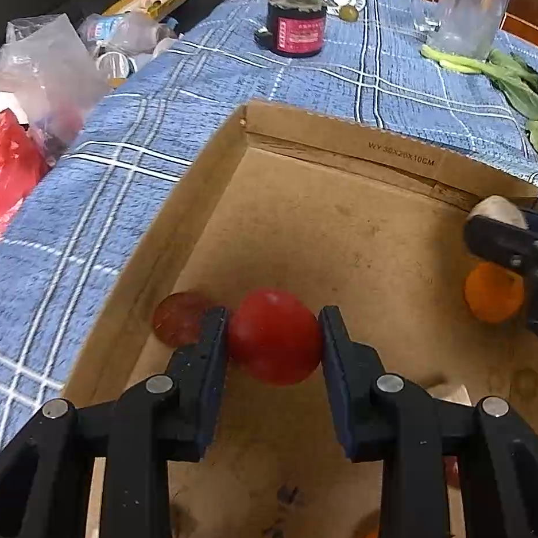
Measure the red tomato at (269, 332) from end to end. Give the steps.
Actual size ≈ 3.1 cm
Endpoints: (238, 307), (314, 370)
Apparent size = √((314 - 238)² + (370 - 307)²) = 99 px
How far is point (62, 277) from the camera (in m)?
0.17
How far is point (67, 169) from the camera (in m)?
0.21
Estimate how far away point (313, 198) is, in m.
0.21
